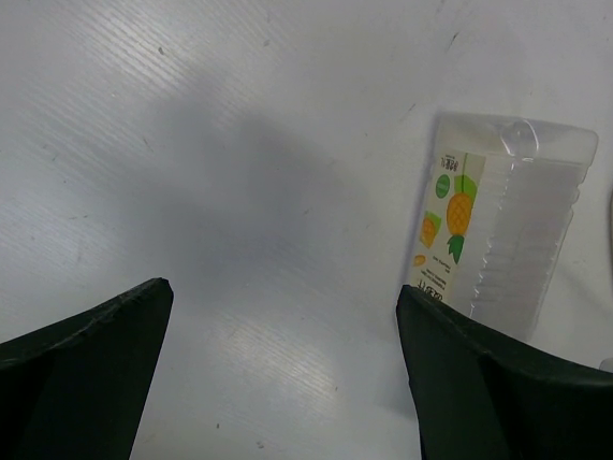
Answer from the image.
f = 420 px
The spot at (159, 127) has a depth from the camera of 10 inches.
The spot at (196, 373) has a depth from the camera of 13 inches.
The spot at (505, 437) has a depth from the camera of 3 inches.
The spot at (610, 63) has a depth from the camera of 13 inches.
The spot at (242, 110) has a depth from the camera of 11 inches.
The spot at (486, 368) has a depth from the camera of 3 inches.
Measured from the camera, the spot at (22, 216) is 10 inches away.
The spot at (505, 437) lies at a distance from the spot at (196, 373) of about 11 inches.
